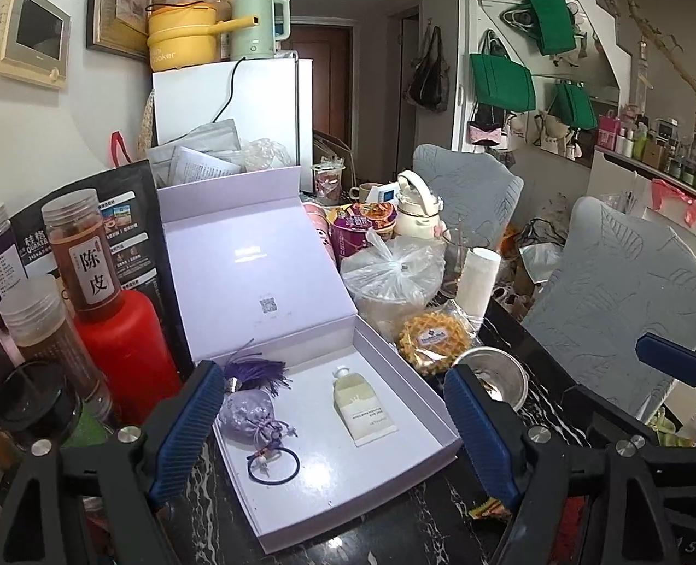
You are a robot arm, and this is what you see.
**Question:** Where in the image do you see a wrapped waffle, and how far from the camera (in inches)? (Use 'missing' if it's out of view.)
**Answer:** (433,340), 17 in

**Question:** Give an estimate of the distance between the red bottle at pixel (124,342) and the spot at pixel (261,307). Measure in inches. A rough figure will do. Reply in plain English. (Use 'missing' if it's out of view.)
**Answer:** About 7 in, straight-line.

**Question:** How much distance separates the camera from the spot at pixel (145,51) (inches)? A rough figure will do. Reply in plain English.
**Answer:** Somewhere near 29 in.

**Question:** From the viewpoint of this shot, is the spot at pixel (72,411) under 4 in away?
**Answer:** Nope

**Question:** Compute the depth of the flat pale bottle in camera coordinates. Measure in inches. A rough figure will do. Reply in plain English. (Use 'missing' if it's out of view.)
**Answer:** 14 in from the camera.

